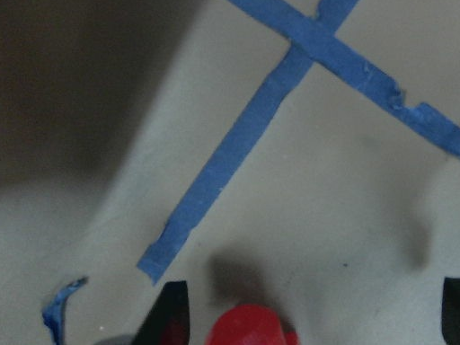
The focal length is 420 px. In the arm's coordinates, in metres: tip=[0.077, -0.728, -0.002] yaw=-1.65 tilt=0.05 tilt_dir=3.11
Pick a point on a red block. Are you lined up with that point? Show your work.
Red block: at (254, 331)
Where the gripper would land: (312, 289)
Error right in the picture ≈ -0.021 m
Error up in the picture ≈ -0.002 m
Picture right, in the arm's axes = (cos(yaw), sin(yaw)) = (cos(-1.65), sin(-1.65)) = (-0.079, -0.997)
Picture up, in the arm's axes = (-sin(yaw), cos(yaw)) = (0.997, -0.079)
Move = error right × picture right + error up × picture up = -0.021 × (-0.079, -0.997) + (-0.002) × (0.997, -0.079) = (0.000, 0.021) m
Target = tip + move = (0.077, -0.728) + (0.000, 0.021) = (0.077, -0.707) m
Distance to move = √(0.000² + 0.021²) = 0.021 m
Lined up (within 0.02 m)? 0.021 ≥ 0.02, so no
